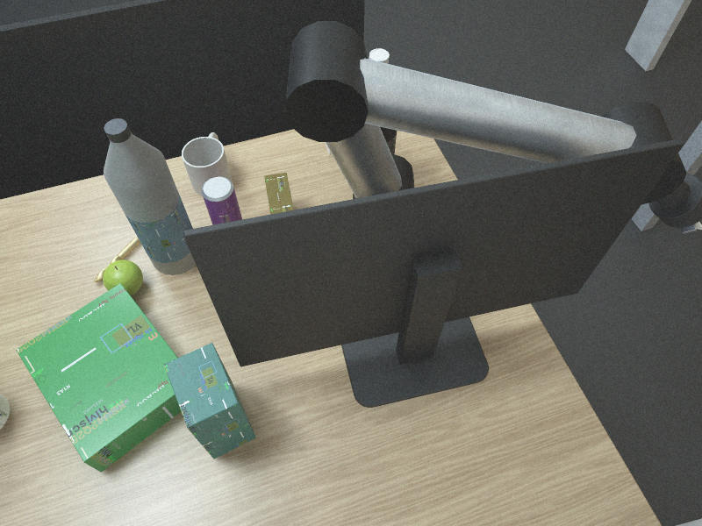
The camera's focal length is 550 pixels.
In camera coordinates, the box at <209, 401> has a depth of 69.3 cm.
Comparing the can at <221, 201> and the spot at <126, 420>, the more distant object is the can at <221, 201>.
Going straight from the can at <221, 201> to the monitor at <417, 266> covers 39.4 cm.
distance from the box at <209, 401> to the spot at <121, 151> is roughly 35.7 cm
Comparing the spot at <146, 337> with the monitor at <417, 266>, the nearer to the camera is the monitor at <417, 266>.
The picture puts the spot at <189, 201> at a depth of 106.9 cm.
